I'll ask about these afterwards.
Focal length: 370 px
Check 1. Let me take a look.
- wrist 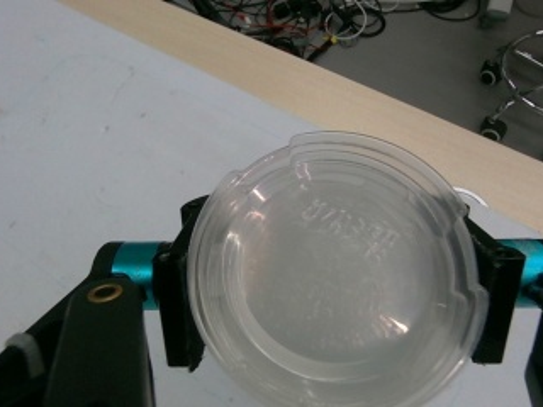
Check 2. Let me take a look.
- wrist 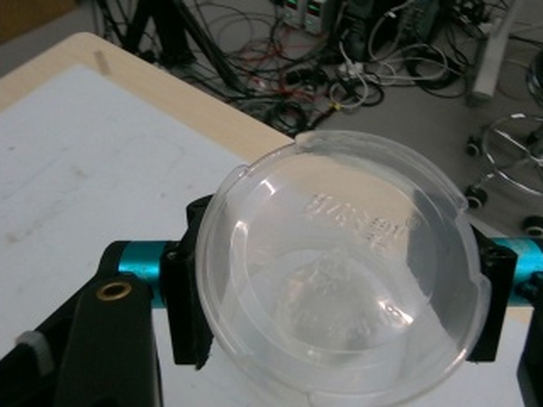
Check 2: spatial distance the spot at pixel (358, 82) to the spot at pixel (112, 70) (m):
1.141
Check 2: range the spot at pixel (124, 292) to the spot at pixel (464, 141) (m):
1.481
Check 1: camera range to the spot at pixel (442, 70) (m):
1.198
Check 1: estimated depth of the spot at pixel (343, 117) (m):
0.310
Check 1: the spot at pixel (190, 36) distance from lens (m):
0.369
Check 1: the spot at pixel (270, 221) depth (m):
0.085
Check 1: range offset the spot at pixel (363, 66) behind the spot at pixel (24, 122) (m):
0.904
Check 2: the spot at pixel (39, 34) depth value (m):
1.660
